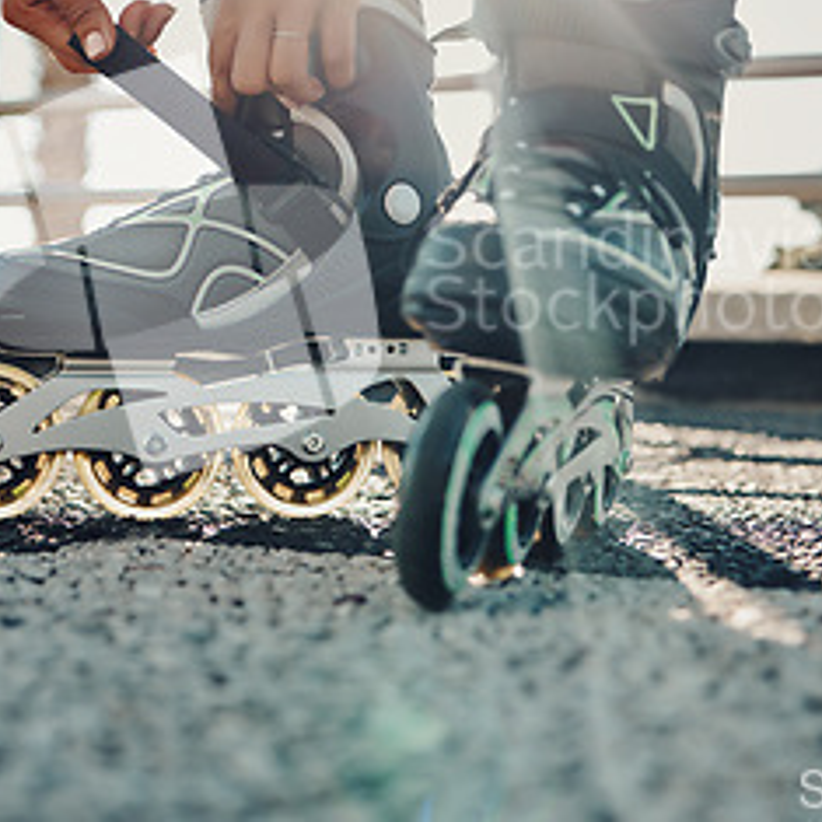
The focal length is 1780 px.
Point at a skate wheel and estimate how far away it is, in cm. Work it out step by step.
Pixel: (449, 494)
Edge pixels: (424, 606), (470, 383)
Apparent size = sqrt((470 - 424)**2 + (606 - 383)**2) = 228 px
Physical size ~ 8.6 cm
Depth = focal length * physical size / apparent size = 1780 * 8.6 / 228 = 67.1 cm
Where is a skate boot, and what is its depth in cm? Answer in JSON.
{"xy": [564, 239], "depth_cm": 72.2}
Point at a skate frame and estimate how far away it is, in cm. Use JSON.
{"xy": [239, 390], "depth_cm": 90.7}
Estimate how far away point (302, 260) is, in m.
0.92
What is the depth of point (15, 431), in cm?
90.6
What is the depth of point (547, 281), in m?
0.71
